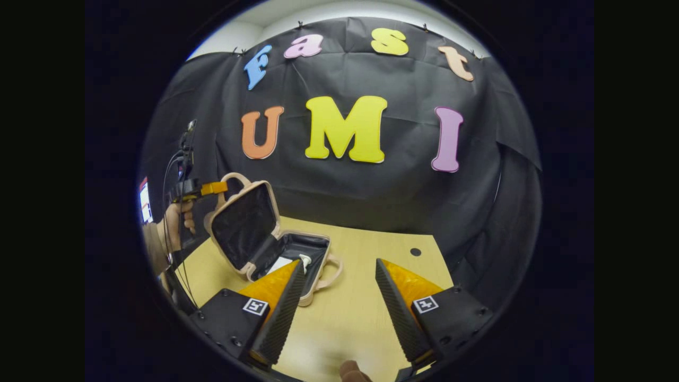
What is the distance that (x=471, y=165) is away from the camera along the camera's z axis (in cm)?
58.8

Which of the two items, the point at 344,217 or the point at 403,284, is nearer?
the point at 403,284

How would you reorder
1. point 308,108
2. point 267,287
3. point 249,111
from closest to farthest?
point 267,287 < point 308,108 < point 249,111

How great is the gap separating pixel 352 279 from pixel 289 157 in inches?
26.96

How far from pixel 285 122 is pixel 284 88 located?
24.0 centimetres

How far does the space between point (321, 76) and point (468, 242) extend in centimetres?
128.1

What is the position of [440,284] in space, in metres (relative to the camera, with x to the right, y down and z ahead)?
(0.360, 0.383, 0.433)

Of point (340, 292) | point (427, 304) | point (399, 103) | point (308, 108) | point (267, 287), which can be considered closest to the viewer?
point (427, 304)

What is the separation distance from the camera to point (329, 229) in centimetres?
78.8

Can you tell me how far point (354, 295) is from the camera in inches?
16.53

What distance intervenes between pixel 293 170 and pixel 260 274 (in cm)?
56.5

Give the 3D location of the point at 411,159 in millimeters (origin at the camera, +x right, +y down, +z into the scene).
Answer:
(282, -152, 613)

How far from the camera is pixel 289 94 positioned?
0.682 m

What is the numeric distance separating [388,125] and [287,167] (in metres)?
0.538

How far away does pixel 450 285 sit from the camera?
42.2 centimetres

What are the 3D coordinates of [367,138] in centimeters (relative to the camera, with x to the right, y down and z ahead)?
(10.3, -25.4, 63.8)

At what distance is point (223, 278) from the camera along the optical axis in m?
0.412

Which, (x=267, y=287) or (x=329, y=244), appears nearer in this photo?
(x=267, y=287)

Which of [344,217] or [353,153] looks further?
[344,217]

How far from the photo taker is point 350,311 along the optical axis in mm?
358

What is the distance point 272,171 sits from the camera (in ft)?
2.777

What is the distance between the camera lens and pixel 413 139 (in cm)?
58.9

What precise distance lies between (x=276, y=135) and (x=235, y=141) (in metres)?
0.355
